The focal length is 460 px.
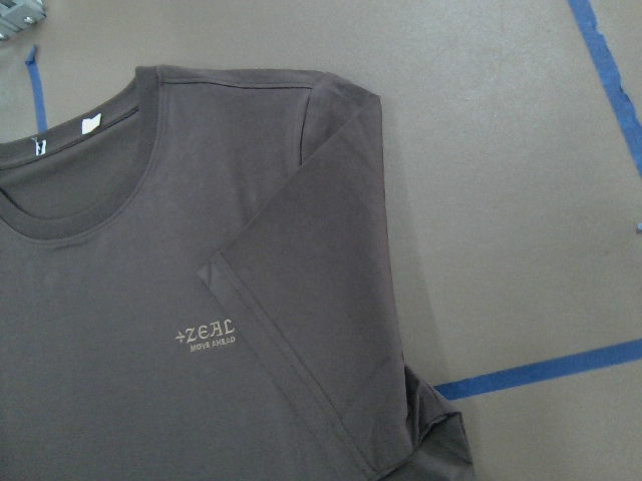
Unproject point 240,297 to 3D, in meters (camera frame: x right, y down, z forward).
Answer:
(-0.055, 0.039, 0.313)

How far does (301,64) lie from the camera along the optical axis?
324mm

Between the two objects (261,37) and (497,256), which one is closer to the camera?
(497,256)

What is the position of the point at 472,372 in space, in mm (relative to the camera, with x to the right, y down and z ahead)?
(86, 76, 266)

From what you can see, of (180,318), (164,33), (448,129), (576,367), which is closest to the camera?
(576,367)

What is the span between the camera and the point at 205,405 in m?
0.31

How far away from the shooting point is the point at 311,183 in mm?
306

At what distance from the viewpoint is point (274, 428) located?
297 mm

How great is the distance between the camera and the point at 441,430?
0.864 feet

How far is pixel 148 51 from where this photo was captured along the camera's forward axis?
1.201 feet

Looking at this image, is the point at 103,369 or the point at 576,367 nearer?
the point at 576,367

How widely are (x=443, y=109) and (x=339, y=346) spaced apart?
16.0 cm

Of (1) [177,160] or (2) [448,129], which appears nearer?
(2) [448,129]

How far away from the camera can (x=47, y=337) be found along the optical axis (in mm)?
363

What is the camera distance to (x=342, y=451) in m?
0.28

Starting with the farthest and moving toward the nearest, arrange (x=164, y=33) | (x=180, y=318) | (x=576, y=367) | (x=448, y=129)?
(x=164, y=33) > (x=180, y=318) > (x=448, y=129) > (x=576, y=367)

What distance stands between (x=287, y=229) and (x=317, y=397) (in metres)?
0.11

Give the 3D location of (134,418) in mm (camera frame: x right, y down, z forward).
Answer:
(-133, 128, 330)

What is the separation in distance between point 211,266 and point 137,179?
0.312ft

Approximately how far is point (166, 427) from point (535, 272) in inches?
10.29

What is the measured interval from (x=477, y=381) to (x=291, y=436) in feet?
0.39

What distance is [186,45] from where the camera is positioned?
1.168 feet

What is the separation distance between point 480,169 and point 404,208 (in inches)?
1.98
